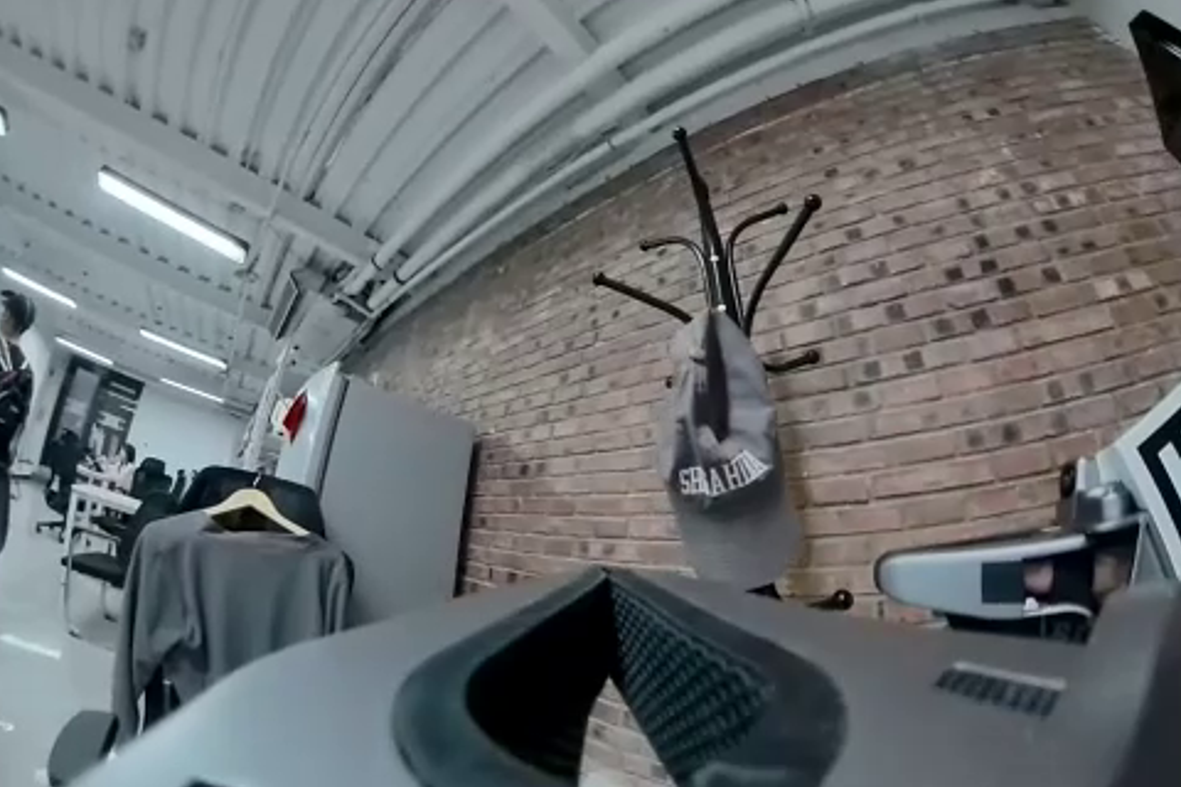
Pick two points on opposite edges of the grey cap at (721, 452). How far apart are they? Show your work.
Actual size ~ 11.3 cm
Edge pixels: (661, 466), (777, 441)
Size in the image = sqrt((777 - 661)**2 + (466 - 441)**2) = 119 px
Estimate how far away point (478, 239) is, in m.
1.903
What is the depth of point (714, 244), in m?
0.579
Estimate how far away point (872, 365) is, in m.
0.691
